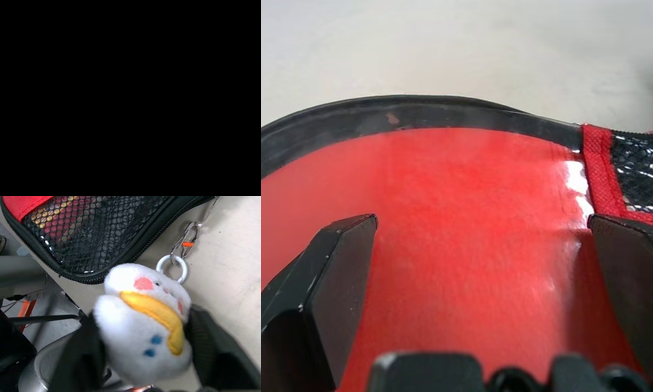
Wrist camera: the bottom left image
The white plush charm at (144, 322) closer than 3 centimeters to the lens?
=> nope
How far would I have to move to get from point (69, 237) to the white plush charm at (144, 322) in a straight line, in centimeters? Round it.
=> about 8 centimeters
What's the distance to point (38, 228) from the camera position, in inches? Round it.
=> about 4 inches
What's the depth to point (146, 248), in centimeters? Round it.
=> about 10 centimeters
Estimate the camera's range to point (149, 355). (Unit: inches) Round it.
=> about 3 inches
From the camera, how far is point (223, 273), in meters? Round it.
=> about 0.11 meters
